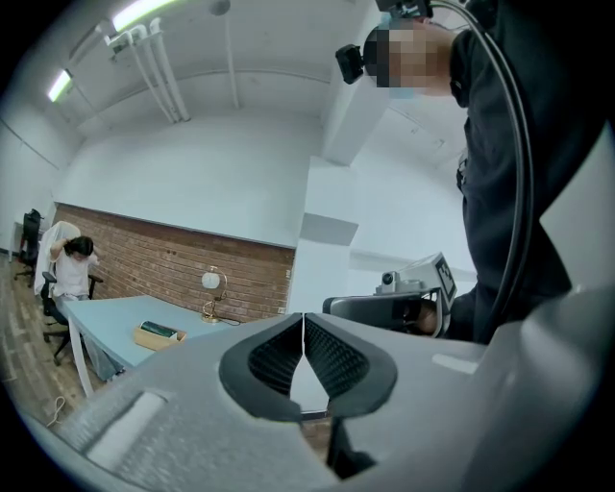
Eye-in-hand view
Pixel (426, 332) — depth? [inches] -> Roughly 4.6 inches
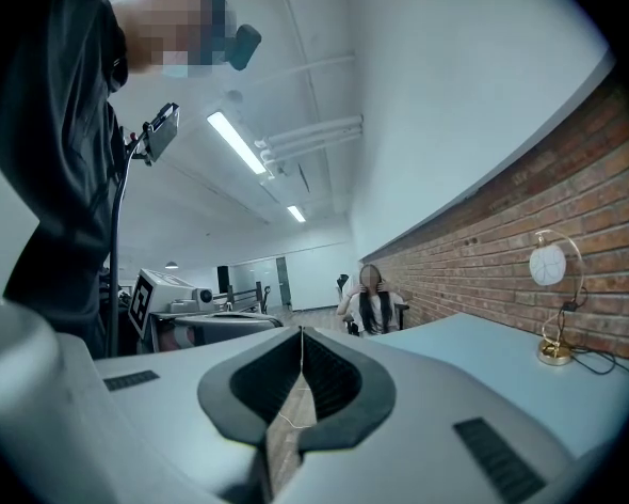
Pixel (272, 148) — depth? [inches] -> Roughly 71.2 inches
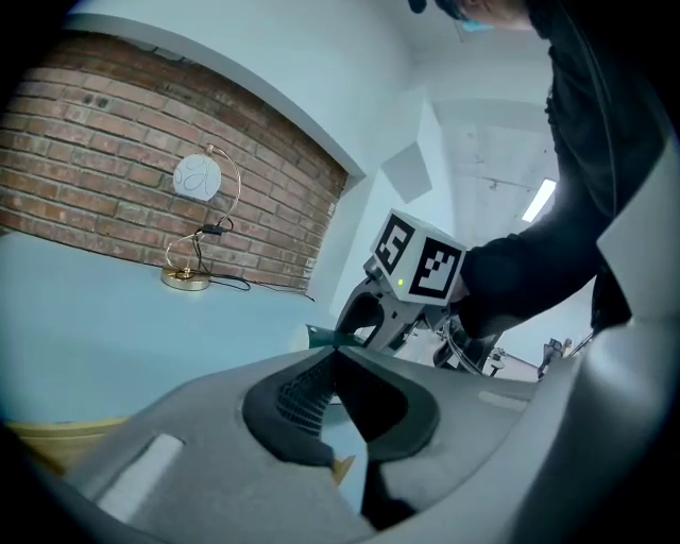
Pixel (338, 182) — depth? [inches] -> Roughly 32.6 inches
